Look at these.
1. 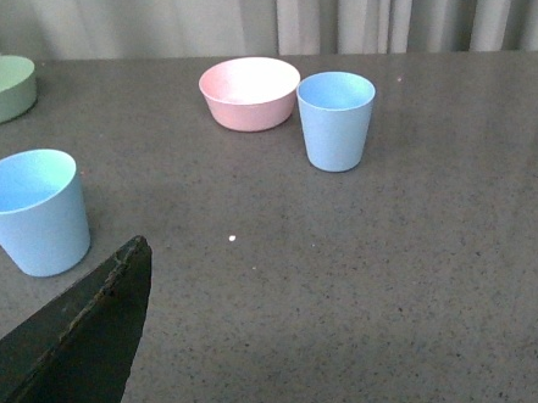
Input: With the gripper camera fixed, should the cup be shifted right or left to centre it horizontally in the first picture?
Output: Right
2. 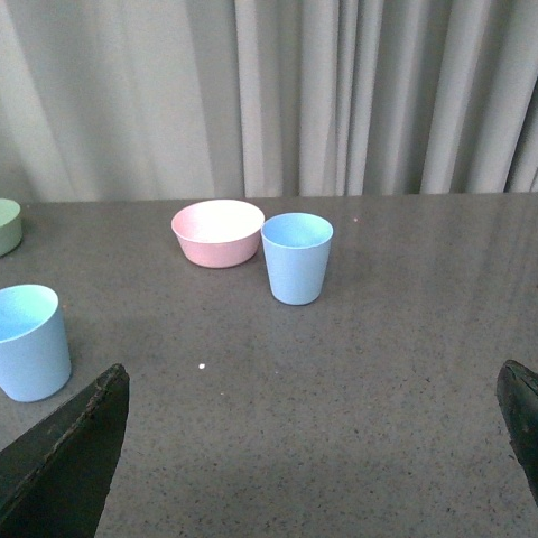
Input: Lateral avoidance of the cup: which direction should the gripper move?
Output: Right
